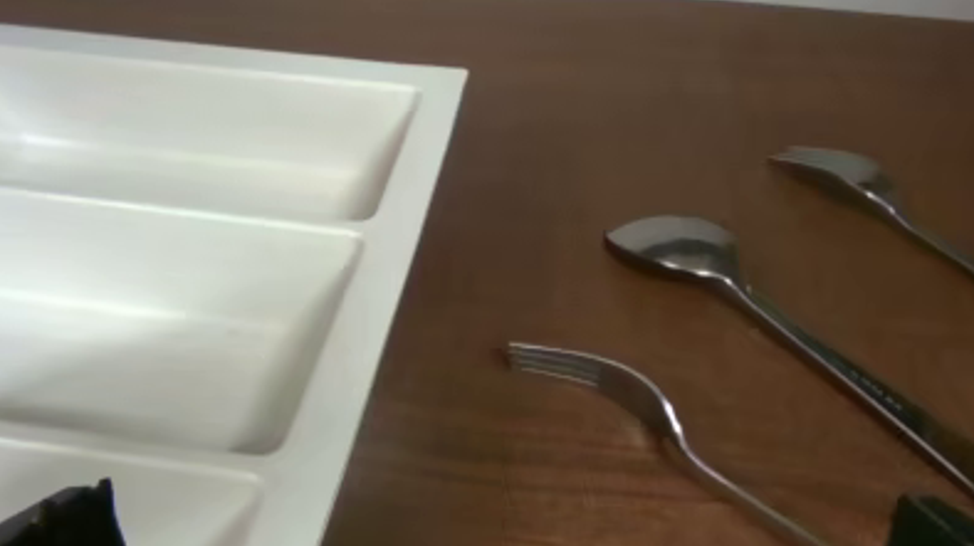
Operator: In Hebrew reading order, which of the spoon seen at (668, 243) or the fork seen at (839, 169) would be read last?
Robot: The spoon
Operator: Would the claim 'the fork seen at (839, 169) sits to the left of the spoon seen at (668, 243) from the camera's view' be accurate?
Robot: No
